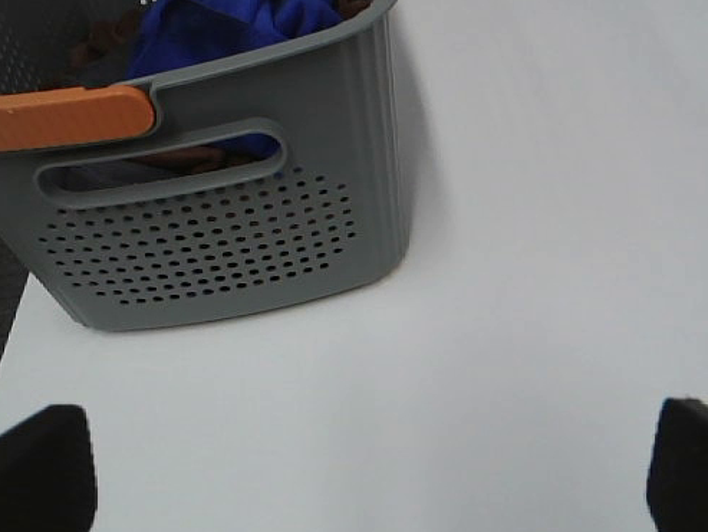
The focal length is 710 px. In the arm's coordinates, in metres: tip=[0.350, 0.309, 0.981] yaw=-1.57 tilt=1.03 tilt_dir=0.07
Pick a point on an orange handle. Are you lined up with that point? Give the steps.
Orange handle: at (32, 117)
Going straight down, the gripper lands: below the picture
Gap right in the picture: about -0.152 m
Gap up in the picture: about 0.189 m
Picture right, in the arm's axes = (cos(yaw), sin(yaw)) = (cos(-1.57), sin(-1.57)) = (0.001, -1.000)
Picture up, in the arm's axes = (-sin(yaw), cos(yaw)) = (1.000, 0.001)
Move = gap right * picture right + gap up * picture up = -0.152 * (0.001, -1.000) + 0.189 * (1.000, 0.001) = (0.189, 0.152) m
Goal = tip + move = (0.350, 0.309) + (0.189, 0.152) = (0.539, 0.461) m
Length of the move = sqrt(0.189^2 + 0.152^2) = 0.243 m
Lined up (within 0.02 m)? 0.243 >= 0.02, so no
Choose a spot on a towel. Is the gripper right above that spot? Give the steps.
Towel: at (239, 2)
Going straight down, the gripper lands: below the picture
Gap right in the picture: about -0.107 m
Gap up in the picture: about 0.400 m
Picture right, in the arm's axes = (cos(yaw), sin(yaw)) = (cos(-1.57), sin(-1.57)) = (0.001, -1.000)
Picture up, in the arm's axes = (-sin(yaw), cos(yaw)) = (1.000, 0.001)
Move = gap right * picture right + gap up * picture up = -0.107 * (0.001, -1.000) + 0.400 * (1.000, 0.001) = (0.400, 0.107) m
Goal = tip + move = (0.350, 0.309) + (0.400, 0.107) = (0.750, 0.416) m
Length of the move = sqrt(0.400^2 + 0.107^2) = 0.414 m
Lined up (within 0.02 m)? 0.414 >= 0.02, so no
